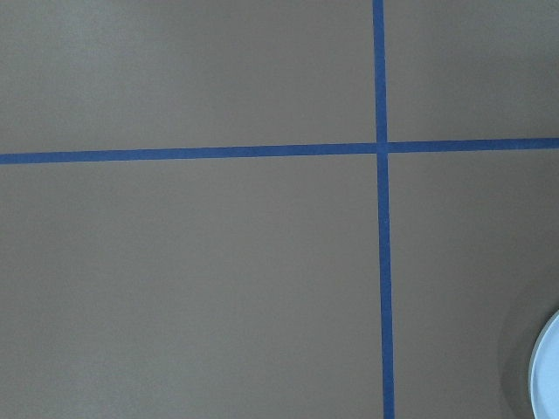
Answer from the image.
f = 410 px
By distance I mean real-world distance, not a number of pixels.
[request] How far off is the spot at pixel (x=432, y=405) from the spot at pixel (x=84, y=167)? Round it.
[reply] about 40 cm
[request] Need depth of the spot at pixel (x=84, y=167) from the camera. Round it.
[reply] about 39 cm
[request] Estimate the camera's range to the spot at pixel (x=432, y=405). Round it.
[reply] about 37 cm
